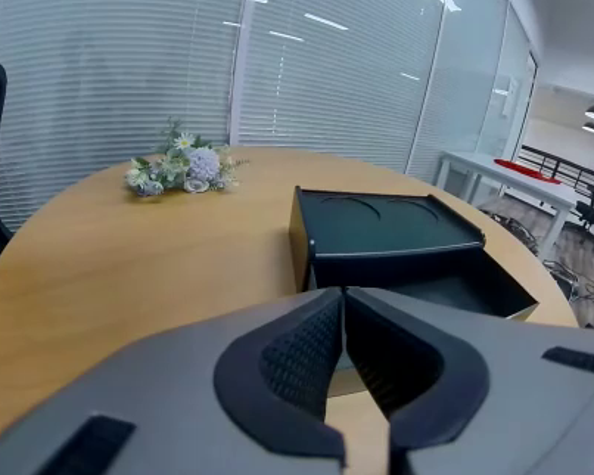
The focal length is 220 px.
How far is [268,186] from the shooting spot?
1.536ft

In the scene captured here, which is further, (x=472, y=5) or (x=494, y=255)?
(x=472, y=5)

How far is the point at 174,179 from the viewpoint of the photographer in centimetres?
37.1

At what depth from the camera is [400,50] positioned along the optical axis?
748 millimetres

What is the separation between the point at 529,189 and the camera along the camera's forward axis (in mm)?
834

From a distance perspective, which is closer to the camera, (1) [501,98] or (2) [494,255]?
(2) [494,255]

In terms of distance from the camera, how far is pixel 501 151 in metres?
1.93

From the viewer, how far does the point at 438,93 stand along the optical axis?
99.4cm

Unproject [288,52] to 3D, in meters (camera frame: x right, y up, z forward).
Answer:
(-0.058, 0.639, 0.622)

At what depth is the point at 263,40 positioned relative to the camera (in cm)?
57.1

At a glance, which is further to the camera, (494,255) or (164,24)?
(164,24)

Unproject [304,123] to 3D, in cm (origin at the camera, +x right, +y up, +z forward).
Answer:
(1.8, 45.1, 81.5)

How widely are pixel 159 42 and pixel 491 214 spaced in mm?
2904

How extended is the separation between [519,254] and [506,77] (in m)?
2.39

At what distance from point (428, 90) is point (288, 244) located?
1.29 metres

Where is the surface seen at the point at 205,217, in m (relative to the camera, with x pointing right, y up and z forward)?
(-0.140, 0.027, 0.341)

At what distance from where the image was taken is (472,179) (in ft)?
5.85

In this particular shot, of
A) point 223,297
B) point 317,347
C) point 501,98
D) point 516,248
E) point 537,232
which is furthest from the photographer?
point 537,232

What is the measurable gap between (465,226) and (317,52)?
0.81 meters

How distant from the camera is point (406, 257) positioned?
21.0cm

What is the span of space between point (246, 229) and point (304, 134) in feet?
2.17

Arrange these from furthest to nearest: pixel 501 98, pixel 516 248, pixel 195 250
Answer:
pixel 501 98 > pixel 516 248 > pixel 195 250

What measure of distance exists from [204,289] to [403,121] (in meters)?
1.23
